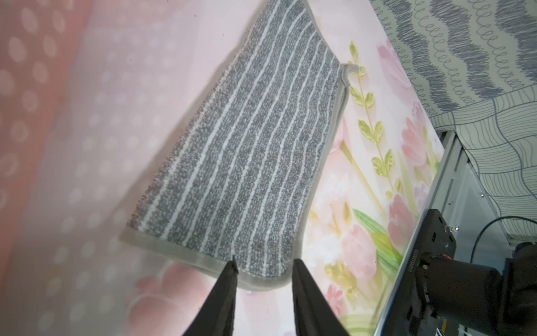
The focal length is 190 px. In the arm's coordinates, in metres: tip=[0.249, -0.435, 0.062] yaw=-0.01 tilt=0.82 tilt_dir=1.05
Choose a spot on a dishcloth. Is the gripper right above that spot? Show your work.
Dishcloth: at (224, 203)
Where the gripper would land: (234, 251)
Gap right in the image ≈ -0.009 m
Gap up in the image ≈ 0.033 m
Image right, in the arm's axes = (cos(yaw), sin(yaw)) = (cos(-0.01), sin(-0.01)) = (1.000, -0.010)
Image up, in the arm's axes = (-sin(yaw), cos(yaw)) = (0.010, 1.000)
Move = gap right × image right + gap up × image up = -0.009 × (1.000, -0.010) + 0.033 × (0.010, 1.000) = (-0.009, 0.033) m
Goal = tip + move = (0.249, -0.435) + (-0.009, 0.033) = (0.240, -0.402) m
Length of the move = √((-0.009)² + 0.033²) = 0.034 m
Lined up (within 0.02 m)? 0.034 ≥ 0.02, so no
